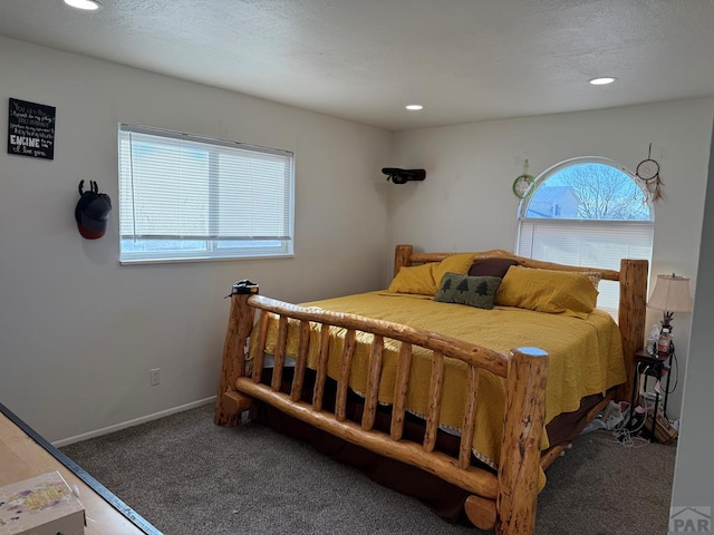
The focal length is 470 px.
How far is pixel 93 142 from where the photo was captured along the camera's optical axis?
273cm

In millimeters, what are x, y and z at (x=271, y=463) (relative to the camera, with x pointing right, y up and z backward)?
(-476, -1093, -2605)

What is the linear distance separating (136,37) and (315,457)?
243 cm

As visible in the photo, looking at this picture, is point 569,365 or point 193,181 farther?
point 193,181

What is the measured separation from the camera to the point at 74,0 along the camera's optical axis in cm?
194

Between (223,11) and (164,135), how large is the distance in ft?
4.21

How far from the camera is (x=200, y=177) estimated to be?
3.27 meters

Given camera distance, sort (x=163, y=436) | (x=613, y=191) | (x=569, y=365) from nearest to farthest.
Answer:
1. (x=569, y=365)
2. (x=163, y=436)
3. (x=613, y=191)

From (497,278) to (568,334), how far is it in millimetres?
892

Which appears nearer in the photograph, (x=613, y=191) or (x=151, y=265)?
(x=151, y=265)

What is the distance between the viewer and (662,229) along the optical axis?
3.29 metres

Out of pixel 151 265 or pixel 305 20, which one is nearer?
pixel 305 20

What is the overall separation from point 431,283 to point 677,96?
2132 mm

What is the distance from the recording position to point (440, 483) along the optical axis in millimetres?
2164

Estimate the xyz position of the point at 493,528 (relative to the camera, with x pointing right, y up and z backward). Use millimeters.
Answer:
(602, -1153, -2057)

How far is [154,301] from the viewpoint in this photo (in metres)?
3.08

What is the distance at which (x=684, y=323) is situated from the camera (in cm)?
323

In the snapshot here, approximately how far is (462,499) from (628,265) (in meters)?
2.12

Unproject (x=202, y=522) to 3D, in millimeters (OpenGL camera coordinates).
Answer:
(-693, -1143, -2092)

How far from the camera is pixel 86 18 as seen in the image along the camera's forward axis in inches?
83.7

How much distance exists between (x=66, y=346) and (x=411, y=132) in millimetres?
3425

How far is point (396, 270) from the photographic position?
4.46 meters

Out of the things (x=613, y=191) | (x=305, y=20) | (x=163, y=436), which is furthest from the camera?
(x=613, y=191)
